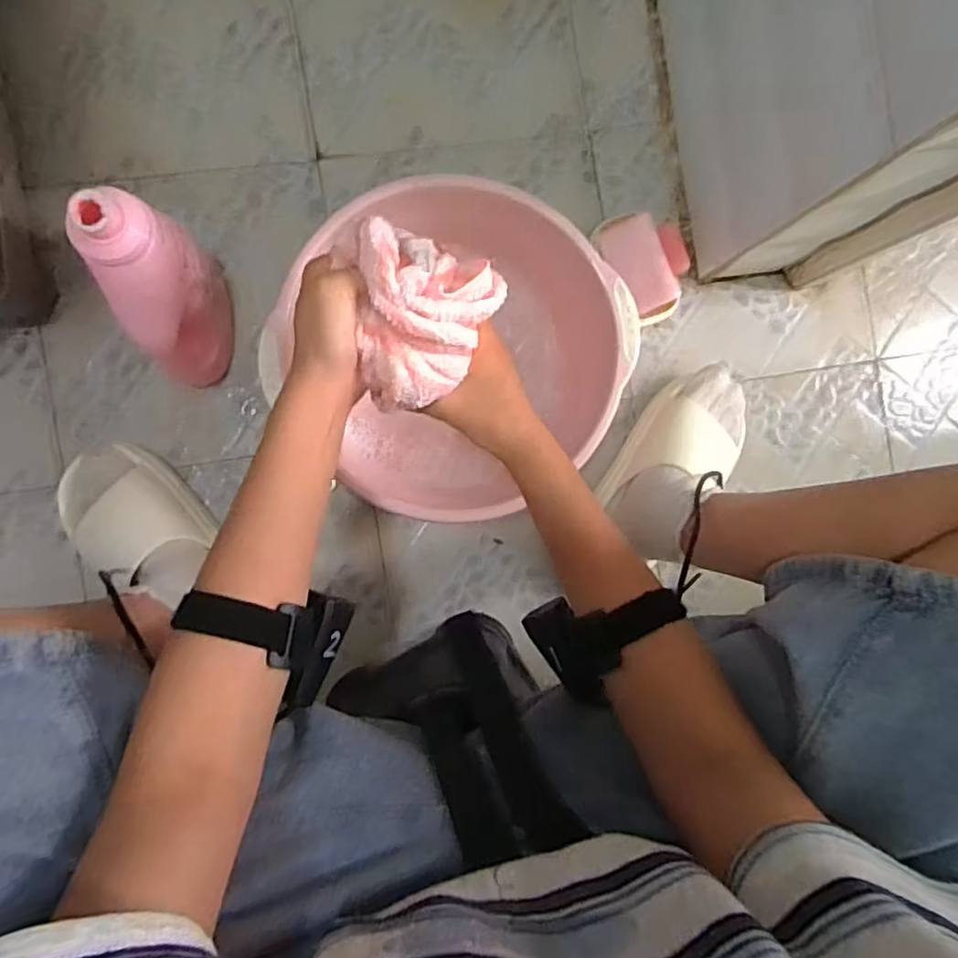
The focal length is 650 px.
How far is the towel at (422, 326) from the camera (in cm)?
40.5
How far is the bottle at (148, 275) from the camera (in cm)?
57.0
